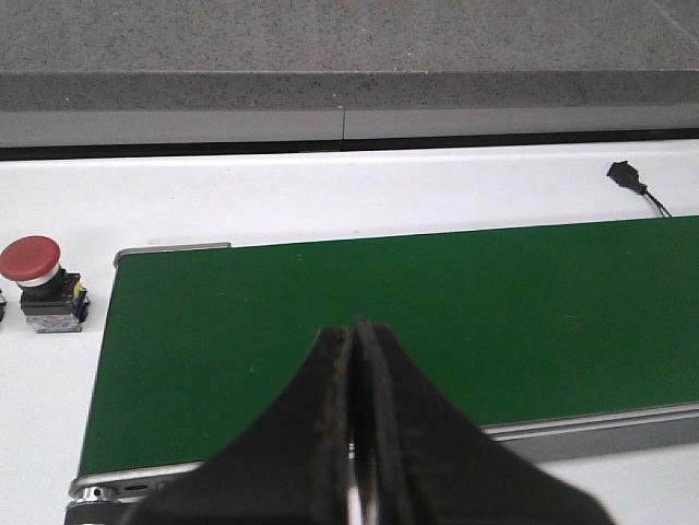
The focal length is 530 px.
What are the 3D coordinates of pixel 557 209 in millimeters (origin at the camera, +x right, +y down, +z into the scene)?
(204, -28, 530)

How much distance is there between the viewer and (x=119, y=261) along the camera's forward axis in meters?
0.373

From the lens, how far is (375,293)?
36.5 cm

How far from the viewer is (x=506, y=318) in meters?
0.357

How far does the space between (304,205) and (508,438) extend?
283 mm

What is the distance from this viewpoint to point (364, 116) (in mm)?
550

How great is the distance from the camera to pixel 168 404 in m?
0.307

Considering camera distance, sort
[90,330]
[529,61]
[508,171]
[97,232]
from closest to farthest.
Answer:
[90,330] → [97,232] → [529,61] → [508,171]

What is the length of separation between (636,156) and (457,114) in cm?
20.9

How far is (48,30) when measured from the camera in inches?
20.45

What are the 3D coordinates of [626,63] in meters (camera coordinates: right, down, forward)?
(0.274, -0.173, 0.537)

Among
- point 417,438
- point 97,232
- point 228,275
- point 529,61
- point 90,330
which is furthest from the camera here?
point 529,61

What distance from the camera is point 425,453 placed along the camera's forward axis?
0.066 metres

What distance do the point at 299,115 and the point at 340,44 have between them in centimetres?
8.0

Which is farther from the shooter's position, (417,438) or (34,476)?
(34,476)

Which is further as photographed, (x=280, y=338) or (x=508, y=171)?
(x=508, y=171)

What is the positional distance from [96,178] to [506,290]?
39.7 centimetres

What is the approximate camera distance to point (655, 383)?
330 mm

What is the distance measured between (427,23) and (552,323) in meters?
0.359

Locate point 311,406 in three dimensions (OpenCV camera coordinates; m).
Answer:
(-0.006, 0.025, 0.080)

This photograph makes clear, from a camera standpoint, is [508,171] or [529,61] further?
[508,171]

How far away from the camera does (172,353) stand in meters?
0.328

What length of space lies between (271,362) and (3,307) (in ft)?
0.789
